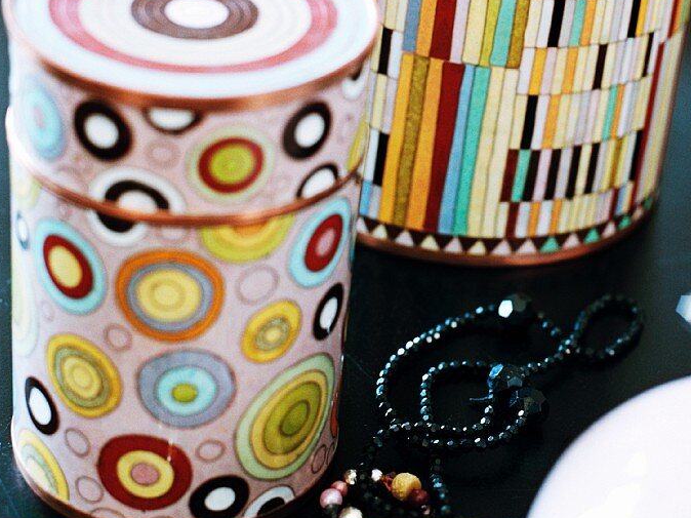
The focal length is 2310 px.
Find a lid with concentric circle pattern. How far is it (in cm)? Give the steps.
Position in the image: (189, 17)
Endpoints: (3, 7), (375, 28)
Span in pixels = √((375 − 3)² + (28 − 7)²) = 373 px
True span ≈ 7.9 cm
Depth = focal length × true span / span in pixels = 2310 × 7.9 / 373 = 48.9 cm
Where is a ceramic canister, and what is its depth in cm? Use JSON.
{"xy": [179, 223], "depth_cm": 47.1}
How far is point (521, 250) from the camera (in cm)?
61.2
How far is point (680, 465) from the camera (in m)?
0.45
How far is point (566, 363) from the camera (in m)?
0.58
